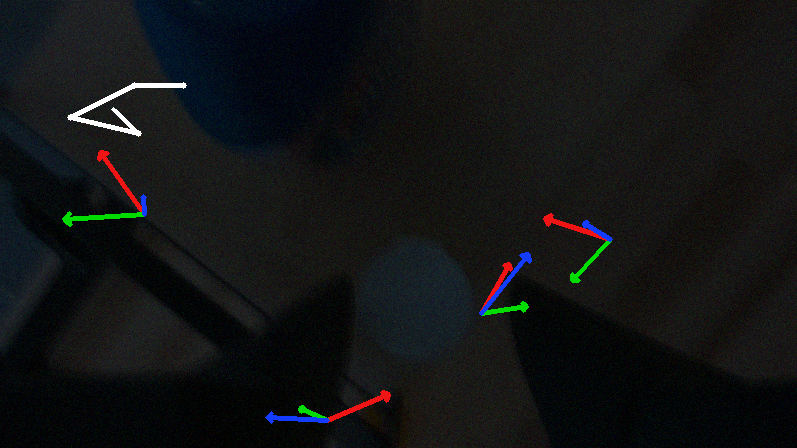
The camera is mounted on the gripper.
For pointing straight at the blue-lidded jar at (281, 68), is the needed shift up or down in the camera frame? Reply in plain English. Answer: It's up.
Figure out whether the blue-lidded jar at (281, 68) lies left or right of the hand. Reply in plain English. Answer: Easy: left.
